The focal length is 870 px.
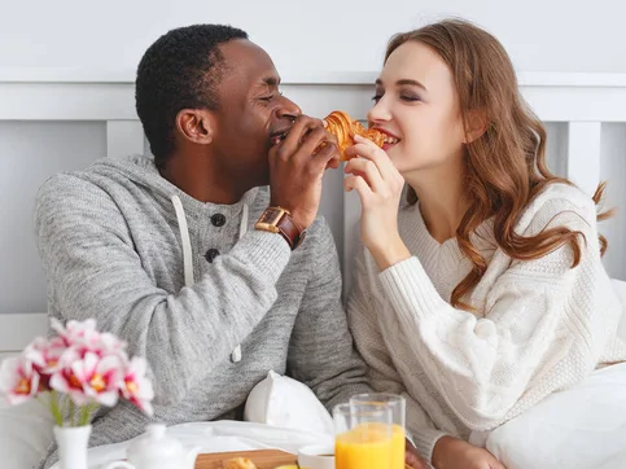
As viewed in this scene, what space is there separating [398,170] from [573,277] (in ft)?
1.11

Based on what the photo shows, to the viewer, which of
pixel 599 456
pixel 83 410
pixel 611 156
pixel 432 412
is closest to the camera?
pixel 83 410

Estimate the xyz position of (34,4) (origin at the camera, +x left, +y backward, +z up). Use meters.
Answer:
(0.54, -1.71, 0.45)

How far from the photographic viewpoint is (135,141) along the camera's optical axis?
1637 mm

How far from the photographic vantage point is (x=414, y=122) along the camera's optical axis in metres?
1.45

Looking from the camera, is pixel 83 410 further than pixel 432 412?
No

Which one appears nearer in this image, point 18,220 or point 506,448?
point 506,448

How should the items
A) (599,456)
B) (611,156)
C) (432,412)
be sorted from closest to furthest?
(599,456), (432,412), (611,156)

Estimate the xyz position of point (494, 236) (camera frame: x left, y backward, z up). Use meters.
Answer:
(-0.31, -1.45, 0.00)

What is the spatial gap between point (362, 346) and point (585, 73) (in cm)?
72

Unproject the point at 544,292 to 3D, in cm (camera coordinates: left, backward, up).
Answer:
(-36, -134, -9)

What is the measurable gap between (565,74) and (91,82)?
2.99 ft

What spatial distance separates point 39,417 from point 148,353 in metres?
0.41

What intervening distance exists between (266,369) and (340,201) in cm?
45

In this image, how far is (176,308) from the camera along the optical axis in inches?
45.7

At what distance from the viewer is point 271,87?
140 cm

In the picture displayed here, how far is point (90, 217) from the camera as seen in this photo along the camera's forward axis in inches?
50.6

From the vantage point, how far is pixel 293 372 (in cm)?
158

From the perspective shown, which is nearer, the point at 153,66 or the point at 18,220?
the point at 153,66

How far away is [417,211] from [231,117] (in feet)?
1.42

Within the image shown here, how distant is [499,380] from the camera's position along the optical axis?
4.32 feet

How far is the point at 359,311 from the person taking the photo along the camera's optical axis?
158 cm

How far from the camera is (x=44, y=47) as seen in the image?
1.72m
